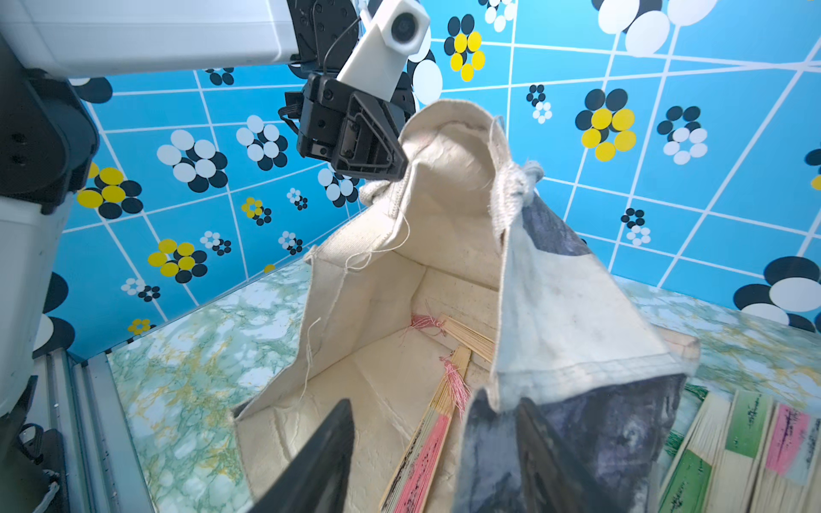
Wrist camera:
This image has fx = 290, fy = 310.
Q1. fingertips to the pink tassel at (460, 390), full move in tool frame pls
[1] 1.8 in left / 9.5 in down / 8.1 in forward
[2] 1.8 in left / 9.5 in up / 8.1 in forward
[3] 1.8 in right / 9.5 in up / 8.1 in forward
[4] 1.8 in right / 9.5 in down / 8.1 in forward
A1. 4

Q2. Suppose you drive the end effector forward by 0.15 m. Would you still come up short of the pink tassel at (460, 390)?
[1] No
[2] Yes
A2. 2

